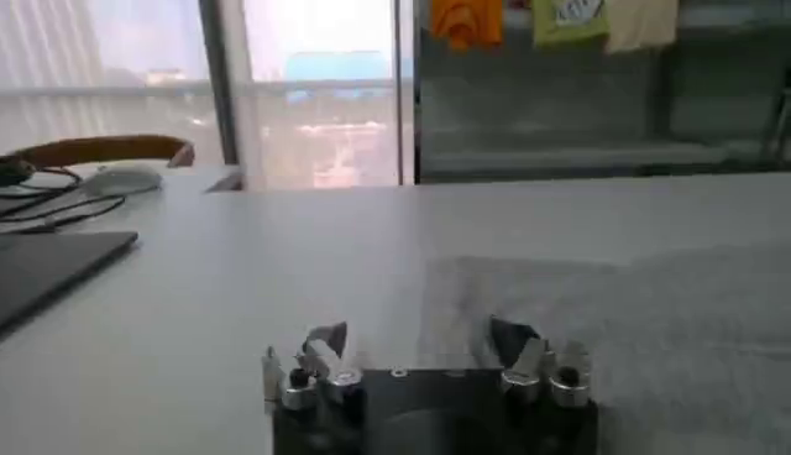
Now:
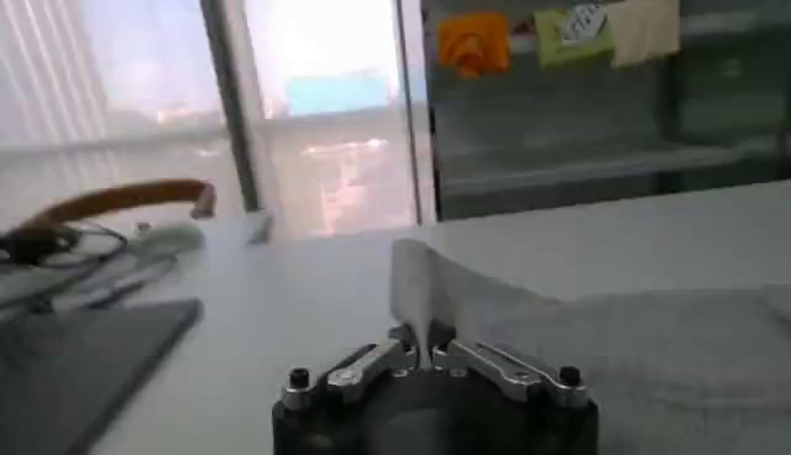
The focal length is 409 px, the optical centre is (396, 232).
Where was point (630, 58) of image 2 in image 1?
[625, 45]
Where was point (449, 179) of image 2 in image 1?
[430, 155]
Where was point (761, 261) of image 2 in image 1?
[719, 237]
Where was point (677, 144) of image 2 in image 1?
[664, 139]
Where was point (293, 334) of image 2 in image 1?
[226, 270]
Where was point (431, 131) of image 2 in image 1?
[416, 106]
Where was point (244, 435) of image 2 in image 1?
[142, 357]
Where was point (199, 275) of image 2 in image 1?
[147, 214]
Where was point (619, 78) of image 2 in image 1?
[614, 69]
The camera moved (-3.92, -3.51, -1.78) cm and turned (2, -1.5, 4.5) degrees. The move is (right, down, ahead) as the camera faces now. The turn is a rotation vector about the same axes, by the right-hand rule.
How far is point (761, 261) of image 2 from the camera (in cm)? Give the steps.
In image 1: (719, 237)
Lens distortion: small
Corrected for the turn = (719, 237) rotated by (-2, 1.5, -4.5) degrees = (737, 225)
Parallax in y = 225 − 261 = -36 px
Pixels from centre = 225 − 232 = -7 px
Depth = (focal length × move down − pixels from centre × move ahead) / parallax = (409 × (-3.51) − (-7) × (-1.78)) / (-36) = (-1435.59 − 12.46) / (-36) = -1448.05 / (-36) = 40.2 cm
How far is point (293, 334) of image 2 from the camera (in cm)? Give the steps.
In image 1: (226, 270)
Lens distortion: small
Corrected for the turn = (226, 270) rotated by (-2, 1.5, -4.5) degrees = (242, 297)
Parallax in x = 242 − 293 = -51 px
Pixels from centre = 242 − 396 = -154 px
Depth = (focal length × move right − pixels from centre × move ahead) / parallax = (409 × (-3.92) − (-154) × (-1.78)) / (-51) = (-1603.28 − 274.12) / (-51) = -1877.4 / (-51) = 36.8 cm
